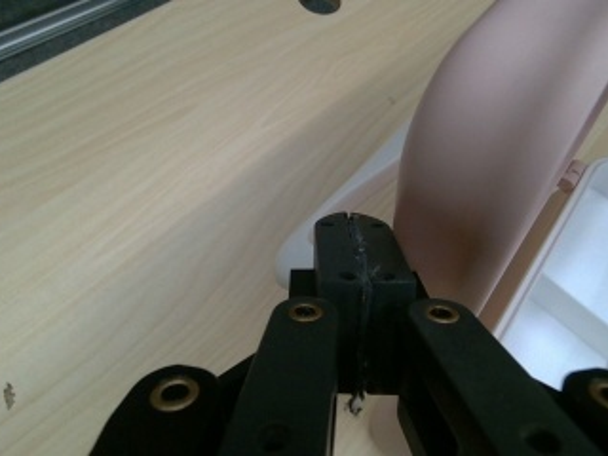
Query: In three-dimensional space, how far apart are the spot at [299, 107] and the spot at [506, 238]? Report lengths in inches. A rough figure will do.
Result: About 13 in, straight-line.
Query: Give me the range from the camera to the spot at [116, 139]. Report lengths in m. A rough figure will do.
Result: 0.35 m, roughly.
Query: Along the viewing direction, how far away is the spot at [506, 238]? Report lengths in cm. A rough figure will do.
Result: Looks like 11 cm.
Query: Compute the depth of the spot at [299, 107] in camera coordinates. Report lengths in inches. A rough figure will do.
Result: I'd estimate 16 in.
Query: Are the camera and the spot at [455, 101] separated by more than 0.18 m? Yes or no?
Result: No.
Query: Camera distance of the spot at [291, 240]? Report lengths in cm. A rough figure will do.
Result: 33 cm or so.
